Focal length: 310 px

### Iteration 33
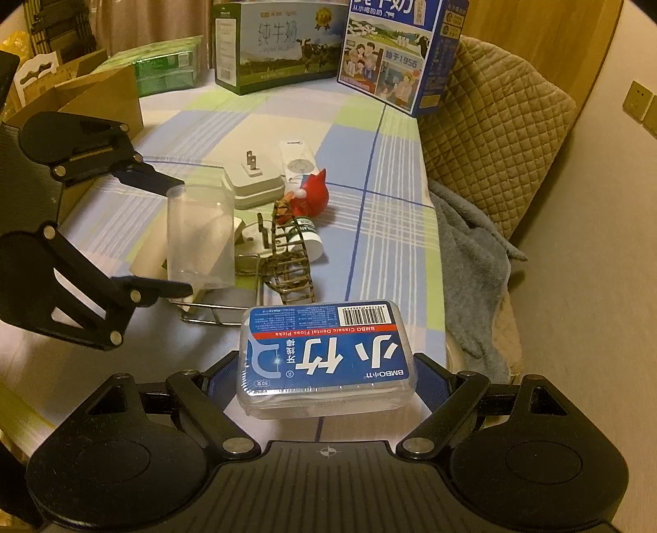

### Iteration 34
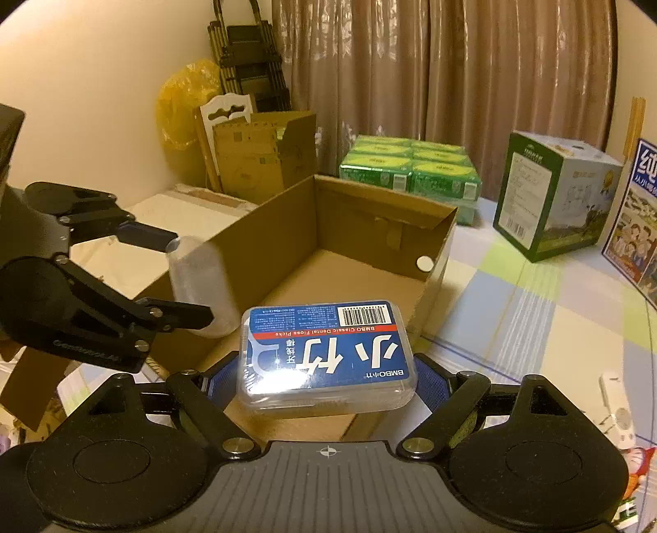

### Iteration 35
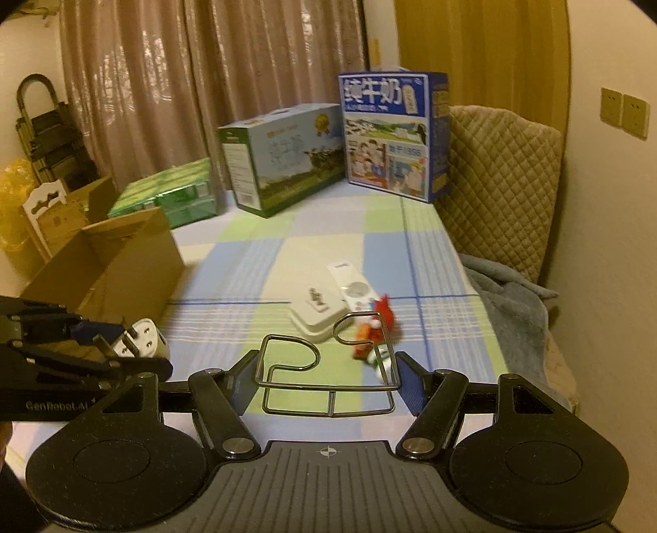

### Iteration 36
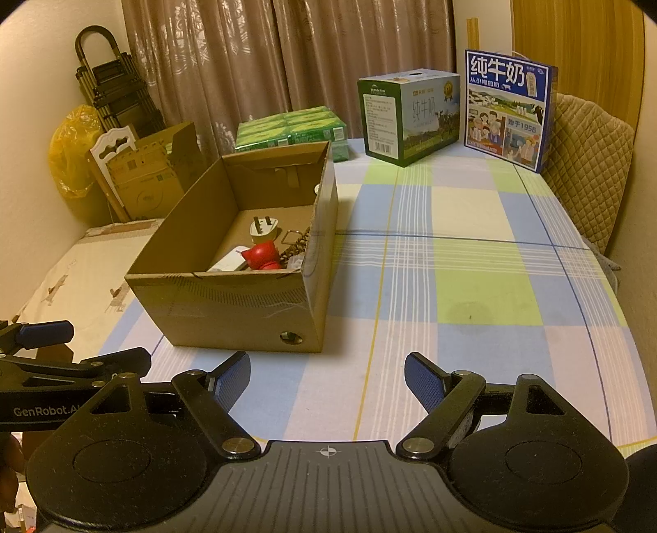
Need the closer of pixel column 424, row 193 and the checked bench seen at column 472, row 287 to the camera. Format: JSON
{"answer": "checked bench seen at column 472, row 287"}
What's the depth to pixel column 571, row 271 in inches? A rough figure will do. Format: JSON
{"answer_in": 15}
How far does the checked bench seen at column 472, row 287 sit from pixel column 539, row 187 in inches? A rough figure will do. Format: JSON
{"answer_in": 15}
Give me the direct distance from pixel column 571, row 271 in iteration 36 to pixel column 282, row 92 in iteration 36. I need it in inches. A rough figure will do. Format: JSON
{"answer_in": 63}
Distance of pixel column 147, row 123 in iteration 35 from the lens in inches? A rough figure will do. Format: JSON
{"answer_in": 54}
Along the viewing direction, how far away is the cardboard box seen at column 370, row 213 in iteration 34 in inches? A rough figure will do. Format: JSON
{"answer_in": 16}
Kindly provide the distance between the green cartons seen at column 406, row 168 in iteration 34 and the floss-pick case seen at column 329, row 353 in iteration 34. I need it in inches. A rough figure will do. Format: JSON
{"answer_in": 19}
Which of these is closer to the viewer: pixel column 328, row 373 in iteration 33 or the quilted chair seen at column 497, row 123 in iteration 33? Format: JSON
{"answer": "pixel column 328, row 373 in iteration 33"}
